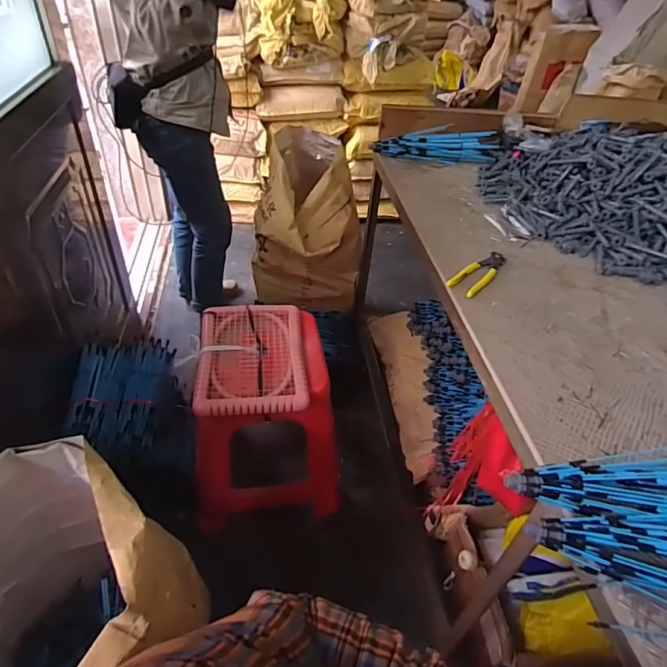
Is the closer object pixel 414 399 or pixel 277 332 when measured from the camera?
pixel 277 332

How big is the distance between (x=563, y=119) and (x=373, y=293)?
3.307 ft

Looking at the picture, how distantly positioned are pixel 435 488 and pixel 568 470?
0.874 m

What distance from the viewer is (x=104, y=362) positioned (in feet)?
3.862

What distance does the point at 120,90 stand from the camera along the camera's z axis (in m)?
1.281

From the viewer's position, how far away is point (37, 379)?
99.1 centimetres

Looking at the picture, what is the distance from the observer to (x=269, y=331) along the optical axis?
1110 millimetres

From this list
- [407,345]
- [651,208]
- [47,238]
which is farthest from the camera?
[407,345]

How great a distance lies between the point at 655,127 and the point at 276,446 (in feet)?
4.723

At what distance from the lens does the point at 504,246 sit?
3.089 ft

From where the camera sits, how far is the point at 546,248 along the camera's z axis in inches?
37.32

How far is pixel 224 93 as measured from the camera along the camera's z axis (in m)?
1.377

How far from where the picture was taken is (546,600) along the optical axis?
926 millimetres

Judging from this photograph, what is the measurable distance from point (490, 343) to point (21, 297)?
39.36 inches

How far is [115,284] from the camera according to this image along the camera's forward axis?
1590 mm

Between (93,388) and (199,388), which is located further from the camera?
(93,388)

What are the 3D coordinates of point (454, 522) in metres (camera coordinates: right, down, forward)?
(0.296, 0.463, 1.136)

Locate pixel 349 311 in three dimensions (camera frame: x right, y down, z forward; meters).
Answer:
(0.057, -0.079, 1.629)

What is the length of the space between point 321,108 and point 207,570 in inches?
75.38

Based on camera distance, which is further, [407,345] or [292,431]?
[407,345]

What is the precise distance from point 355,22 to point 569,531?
2.057 m

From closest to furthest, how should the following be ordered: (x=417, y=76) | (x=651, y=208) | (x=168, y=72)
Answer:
(x=651, y=208) < (x=168, y=72) < (x=417, y=76)

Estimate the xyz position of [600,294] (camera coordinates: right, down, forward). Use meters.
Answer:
(0.489, -0.071, 0.846)
